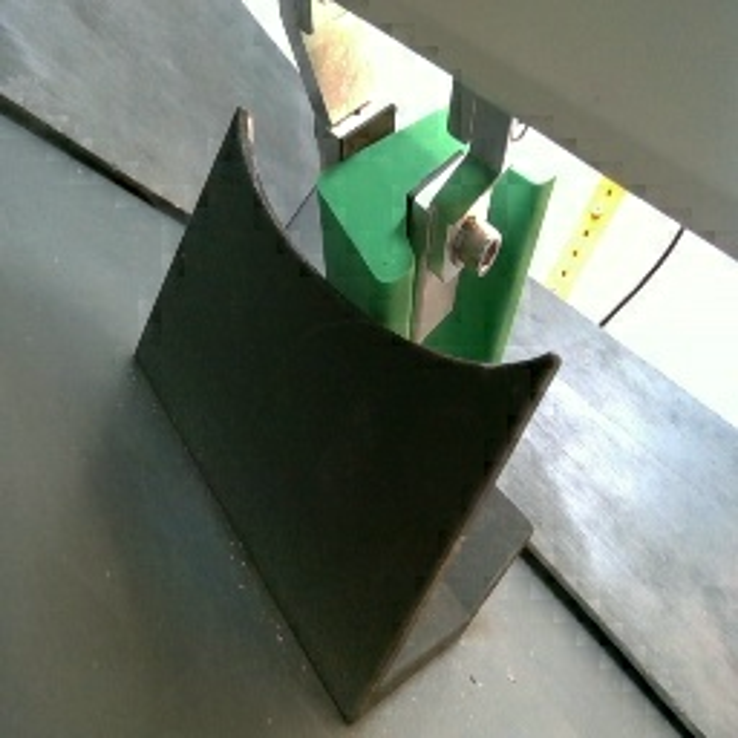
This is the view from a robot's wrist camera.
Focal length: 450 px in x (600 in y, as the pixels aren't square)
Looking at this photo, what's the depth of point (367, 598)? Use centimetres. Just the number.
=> 10.3
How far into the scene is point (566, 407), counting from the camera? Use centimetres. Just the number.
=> 35.9
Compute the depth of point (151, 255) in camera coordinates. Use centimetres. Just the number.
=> 26.2
